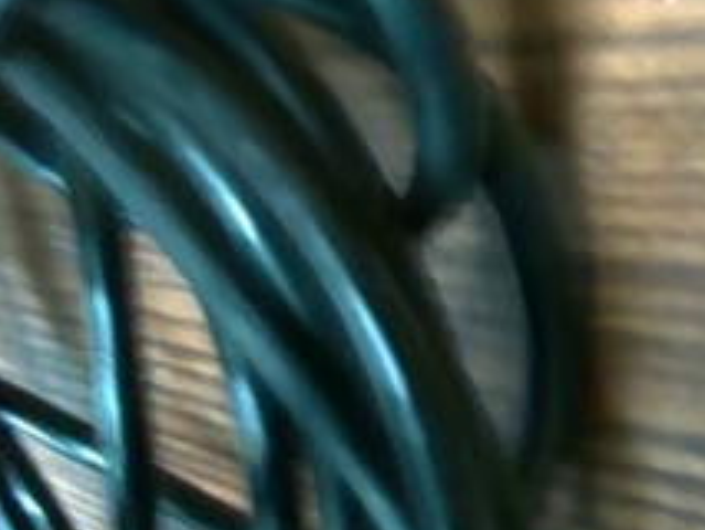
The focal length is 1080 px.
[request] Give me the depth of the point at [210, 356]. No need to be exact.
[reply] Roughly 14 cm
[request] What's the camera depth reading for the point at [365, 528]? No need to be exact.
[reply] Roughly 9 cm
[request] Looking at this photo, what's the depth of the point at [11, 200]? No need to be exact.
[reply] Roughly 16 cm
